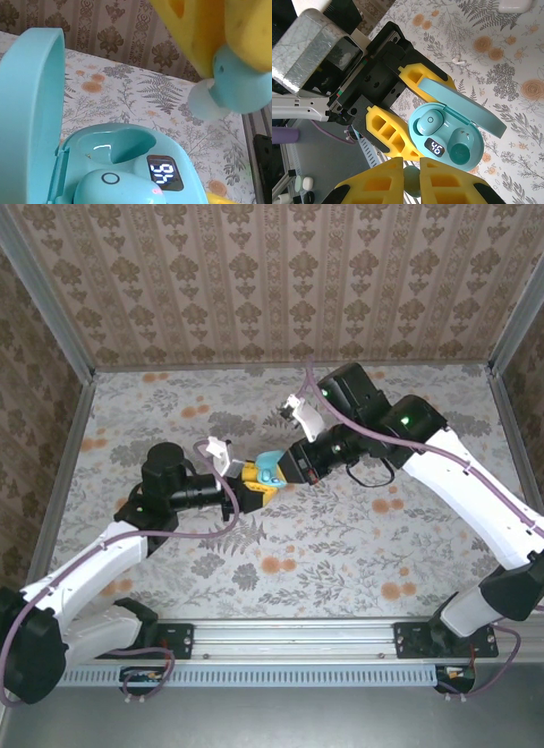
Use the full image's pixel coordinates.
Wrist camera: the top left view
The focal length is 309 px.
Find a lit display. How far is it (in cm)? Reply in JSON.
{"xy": [163, 175], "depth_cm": 8.3}
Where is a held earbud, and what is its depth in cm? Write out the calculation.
Location: (243, 85)
Edges: (206, 79), (261, 108)
Size in the image = √((261 - 206)² + (108 - 79)²) = 62 px
Real size ≈ 1.5 cm
Distance from the camera = focal length × real size / size in the image = 309 × 1.5 / 62 = 7.5 cm
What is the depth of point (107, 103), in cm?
57.9
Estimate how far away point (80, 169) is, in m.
0.082
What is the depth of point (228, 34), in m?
0.065
